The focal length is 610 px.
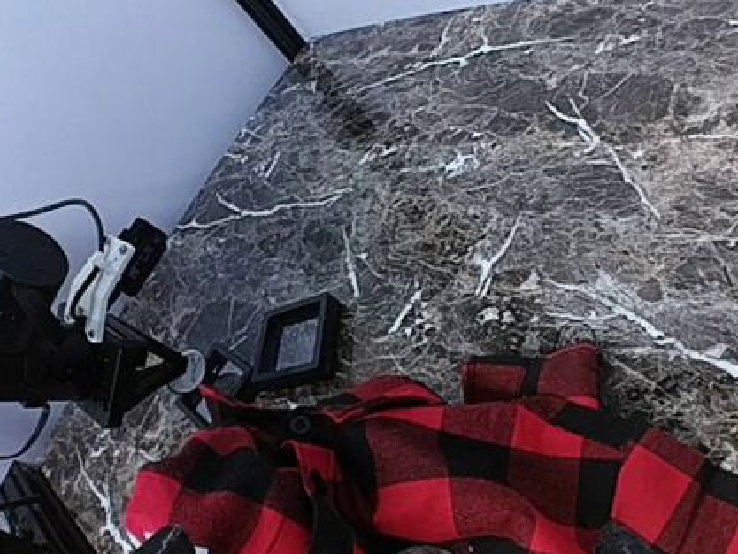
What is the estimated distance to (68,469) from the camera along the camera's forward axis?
0.600 metres

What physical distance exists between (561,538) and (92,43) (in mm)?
748

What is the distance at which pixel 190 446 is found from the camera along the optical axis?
263mm

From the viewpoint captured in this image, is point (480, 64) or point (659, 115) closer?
point (659, 115)

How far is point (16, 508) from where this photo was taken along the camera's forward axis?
1.971 ft

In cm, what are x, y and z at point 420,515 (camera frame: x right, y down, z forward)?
(2.3, 11.0, 26.5)

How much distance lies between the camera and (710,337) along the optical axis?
0.998ft

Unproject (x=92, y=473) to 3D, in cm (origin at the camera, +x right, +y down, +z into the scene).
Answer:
(-28.9, 20.6, 56.7)

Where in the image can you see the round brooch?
[190, 369]

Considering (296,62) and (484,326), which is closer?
(484,326)

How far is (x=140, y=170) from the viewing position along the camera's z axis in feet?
2.495

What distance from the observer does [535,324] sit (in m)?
0.379

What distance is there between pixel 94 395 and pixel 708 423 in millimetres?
396

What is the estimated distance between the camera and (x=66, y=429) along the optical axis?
0.644 metres

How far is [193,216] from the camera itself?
739 millimetres

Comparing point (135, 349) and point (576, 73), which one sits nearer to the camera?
point (135, 349)

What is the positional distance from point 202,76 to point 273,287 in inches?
15.95

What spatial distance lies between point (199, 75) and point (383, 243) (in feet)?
1.518
